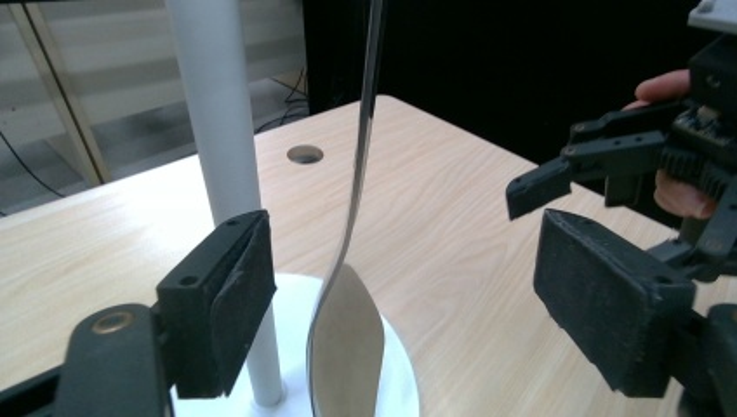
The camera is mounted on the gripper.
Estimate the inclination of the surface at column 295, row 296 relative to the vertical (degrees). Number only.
89

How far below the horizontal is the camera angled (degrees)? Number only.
40

